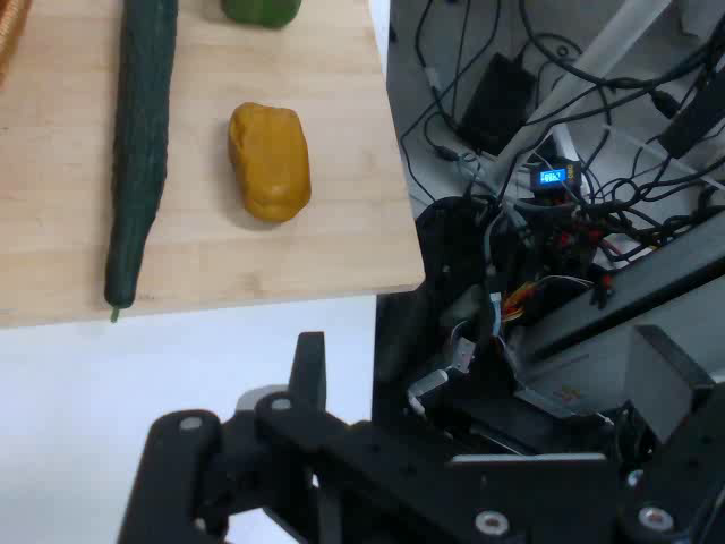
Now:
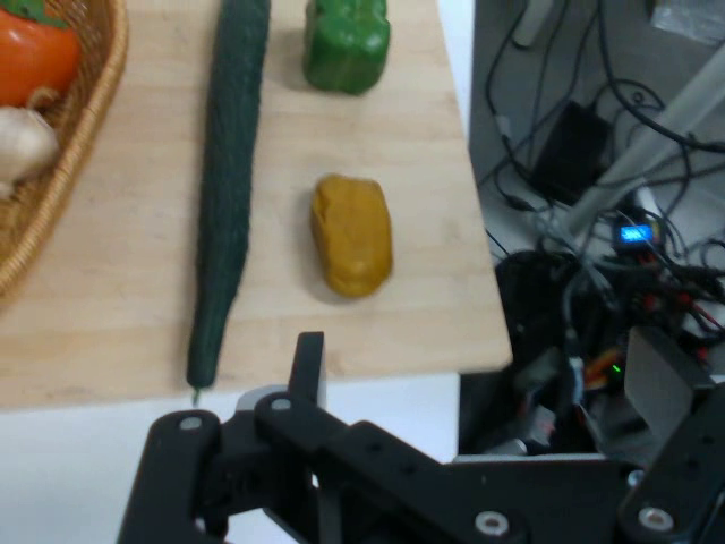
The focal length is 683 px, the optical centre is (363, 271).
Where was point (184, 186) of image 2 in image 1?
[99, 114]
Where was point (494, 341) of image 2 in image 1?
[409, 264]
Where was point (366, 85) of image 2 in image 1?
[284, 19]
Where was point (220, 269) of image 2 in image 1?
[137, 192]
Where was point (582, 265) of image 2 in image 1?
[503, 207]
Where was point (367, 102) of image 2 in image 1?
[285, 36]
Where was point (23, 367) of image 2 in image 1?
out of view
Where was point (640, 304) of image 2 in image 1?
[555, 241]
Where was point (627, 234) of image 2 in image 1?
[545, 177]
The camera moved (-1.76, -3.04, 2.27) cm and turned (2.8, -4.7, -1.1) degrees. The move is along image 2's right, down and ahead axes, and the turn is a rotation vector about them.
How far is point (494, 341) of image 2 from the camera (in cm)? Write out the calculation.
In image 1: (409, 264)
Lens distortion: small
Without the rotation = (409, 264) rotated by (-2.8, 4.7, 1.1) degrees = (466, 299)
Parallax in y = 299 − 341 = -42 px
Pixels from centre = 299 − 271 = 28 px
Depth = (focal length × move down − pixels from centre × move ahead) / parallax = (683 × (-3.04) − 28 × 2.27) / (-42) = (-2076.32 − 63.56) / (-42) = -2139.88 / (-42) = 50.9 cm
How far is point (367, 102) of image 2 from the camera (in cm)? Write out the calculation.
In image 1: (285, 36)
Lens distortion: small
Without the rotation = (285, 36) rotated by (-2.8, 4.7, 1.1) degrees = (346, 73)
Parallax in y = 73 − 102 = -29 px
Pixels from centre = 73 − 271 = -198 px
Depth = (focal length × move down − pixels from centre × move ahead) / parallax = (683 × (-3.04) − (-198) × 2.27) / (-29) = (-2076.32 − (-449.46)) / (-29) = -1626.86 / (-29) = 56.1 cm
